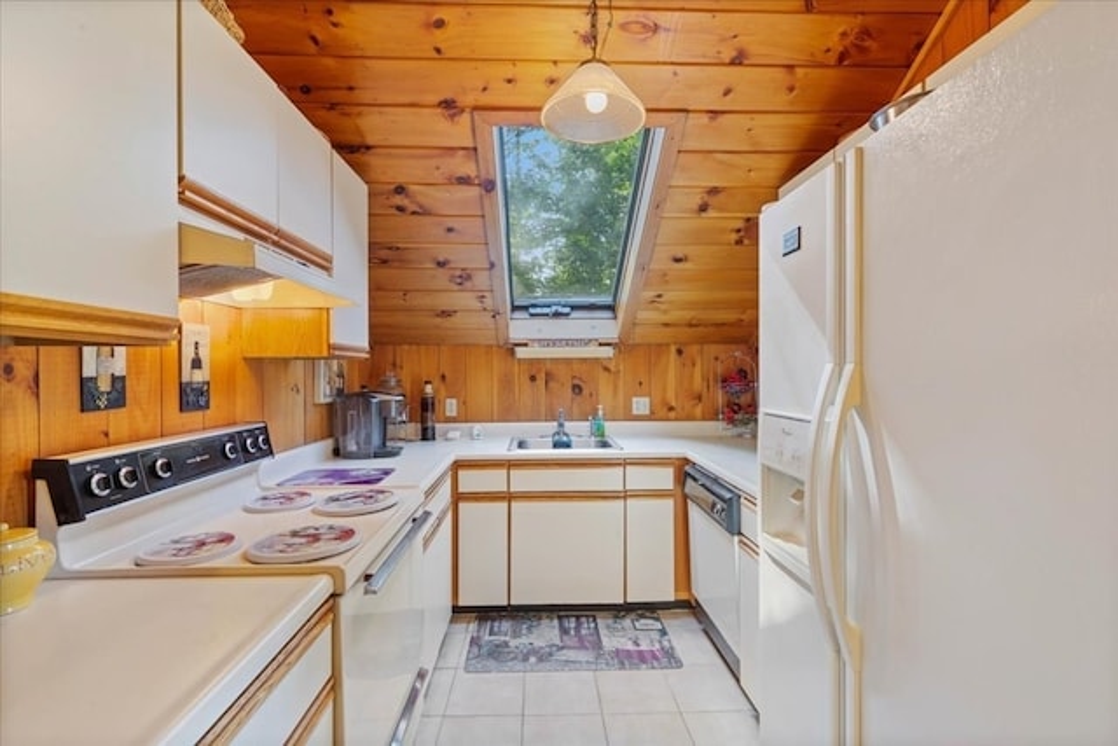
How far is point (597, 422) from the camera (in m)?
3.064
